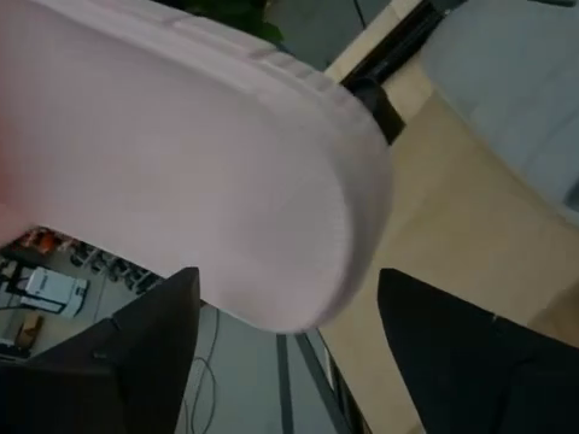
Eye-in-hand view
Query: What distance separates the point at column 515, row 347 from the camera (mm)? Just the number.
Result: 65
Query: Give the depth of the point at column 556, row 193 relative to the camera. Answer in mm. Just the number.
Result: 212
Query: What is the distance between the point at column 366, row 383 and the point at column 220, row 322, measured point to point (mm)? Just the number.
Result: 2304
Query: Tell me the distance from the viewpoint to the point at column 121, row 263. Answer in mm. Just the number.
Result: 3327
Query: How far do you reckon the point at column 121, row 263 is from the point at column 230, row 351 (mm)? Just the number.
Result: 1618
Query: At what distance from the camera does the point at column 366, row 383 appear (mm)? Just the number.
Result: 294
